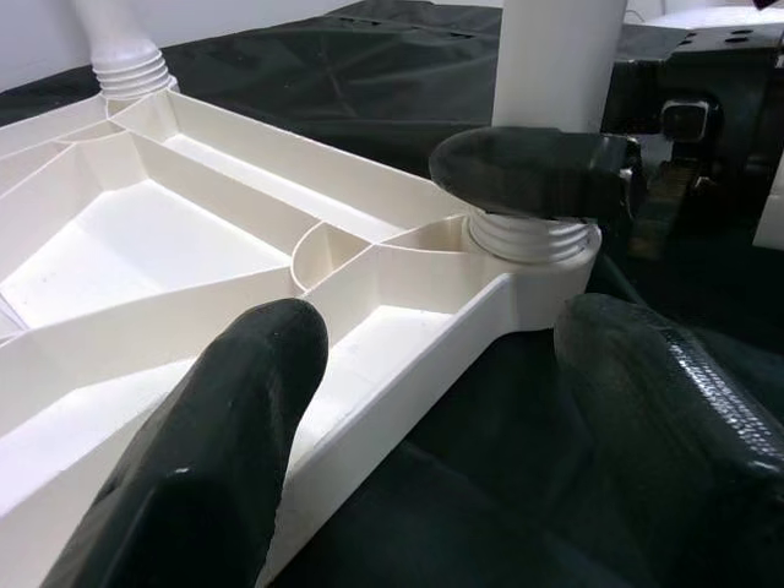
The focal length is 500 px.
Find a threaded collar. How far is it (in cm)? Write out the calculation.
Location: (528, 235)
Endpoints: (468, 231), (585, 248)
Span in pixels = sqrt((585 - 468)**2 + (248 - 231)**2) = 118 px
True span ~ 4.1 cm
Depth = focal length * true span / span in pixels = 500 * 4.1 / 118 = 17.4 cm
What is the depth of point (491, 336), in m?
0.182
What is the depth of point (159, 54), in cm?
38.1
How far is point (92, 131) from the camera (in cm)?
31.6
